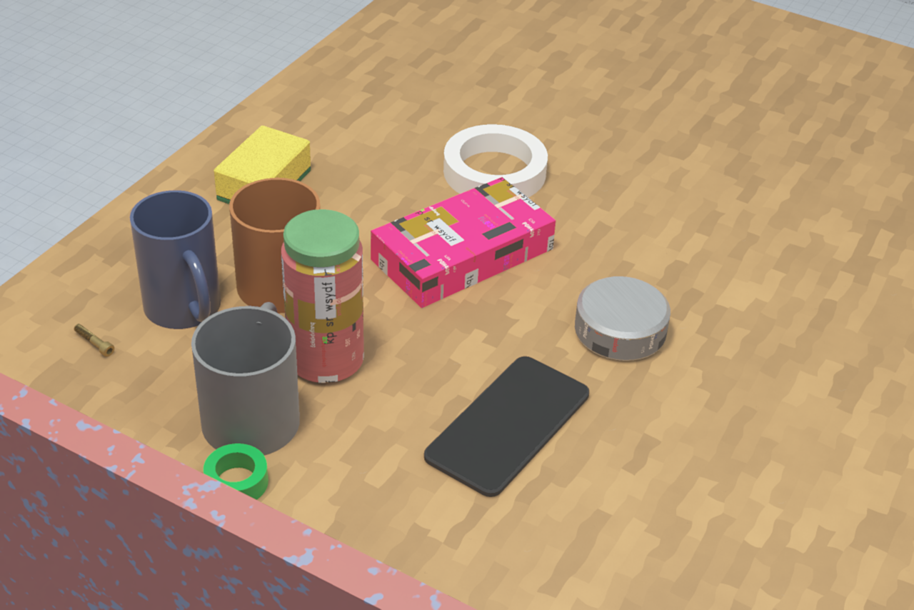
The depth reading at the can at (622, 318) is 4.1 ft.
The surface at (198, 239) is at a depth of 4.0 ft.
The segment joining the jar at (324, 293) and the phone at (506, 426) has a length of 0.6 ft.
